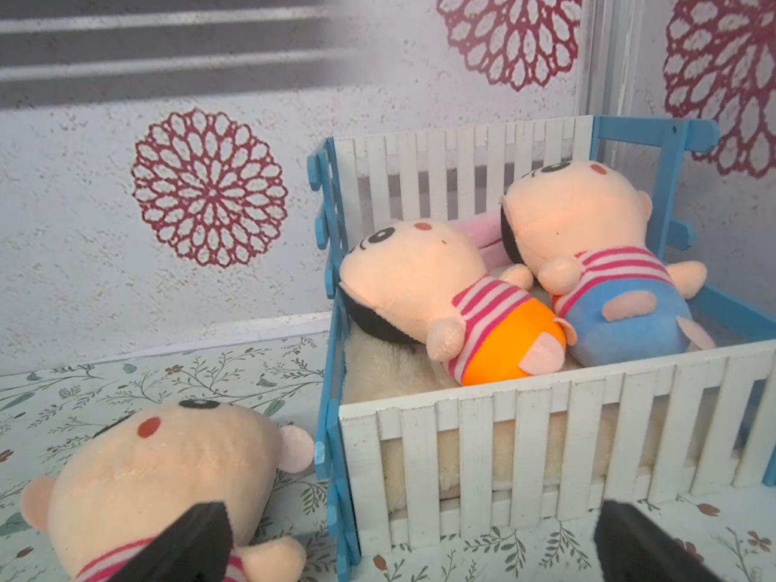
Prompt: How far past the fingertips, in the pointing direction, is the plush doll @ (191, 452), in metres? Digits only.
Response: 0.092

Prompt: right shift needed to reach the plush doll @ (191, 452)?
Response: no

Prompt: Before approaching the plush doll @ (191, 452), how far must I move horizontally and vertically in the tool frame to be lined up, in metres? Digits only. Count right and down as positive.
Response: -0.118, 0.074

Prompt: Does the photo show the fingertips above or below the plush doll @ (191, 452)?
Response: below

